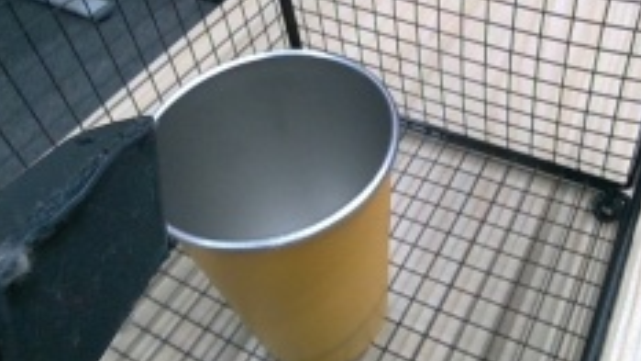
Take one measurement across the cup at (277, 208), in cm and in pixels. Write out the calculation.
Real size ~ 11.8 cm
Edge pixels: (277, 53), (277, 359)
Size in pixels = 359 - 53 = 306 px
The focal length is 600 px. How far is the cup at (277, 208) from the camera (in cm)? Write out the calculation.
Depth = focal length * real size / size in pixels = 600 * 11.8 / 306 = 23.1 cm
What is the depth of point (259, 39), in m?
0.443
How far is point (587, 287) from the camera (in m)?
0.274
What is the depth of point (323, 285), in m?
0.187
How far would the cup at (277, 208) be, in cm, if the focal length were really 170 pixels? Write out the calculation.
Depth = focal length * real size / size in pixels = 170 * 11.8 / 306 = 6.6 cm
